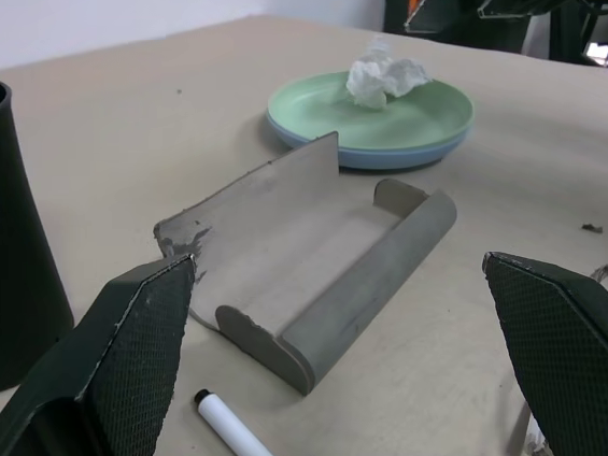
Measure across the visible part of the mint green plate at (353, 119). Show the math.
True size: about 17.9 cm
Edge pixels: (268, 112), (467, 130)
Size in pixels = sqrt((467 - 268)^2 + (130 - 112)^2) = 200 px
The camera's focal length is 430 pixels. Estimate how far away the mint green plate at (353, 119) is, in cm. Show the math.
Depth = focal length * true size / size in pixels = 430 * 17.9 / 200 = 38.5 cm
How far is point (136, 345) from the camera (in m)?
0.069
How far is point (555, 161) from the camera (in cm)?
37.5
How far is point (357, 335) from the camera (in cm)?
20.7
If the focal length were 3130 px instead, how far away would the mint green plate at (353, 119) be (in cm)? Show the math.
Depth = focal length * true size / size in pixels = 3130 * 17.9 / 200 = 280.1 cm
